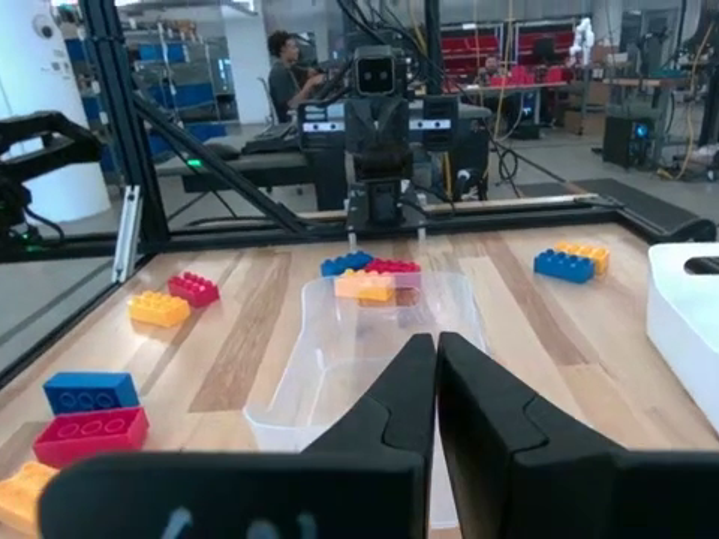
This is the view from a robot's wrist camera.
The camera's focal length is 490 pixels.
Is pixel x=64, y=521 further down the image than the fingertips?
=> Yes
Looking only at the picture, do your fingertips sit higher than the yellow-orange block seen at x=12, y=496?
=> Yes
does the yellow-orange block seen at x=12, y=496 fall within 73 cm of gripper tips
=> Yes
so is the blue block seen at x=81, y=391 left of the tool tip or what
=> Yes
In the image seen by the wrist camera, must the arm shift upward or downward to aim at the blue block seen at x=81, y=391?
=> Down
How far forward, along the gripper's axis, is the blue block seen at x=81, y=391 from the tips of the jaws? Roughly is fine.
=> 22 cm
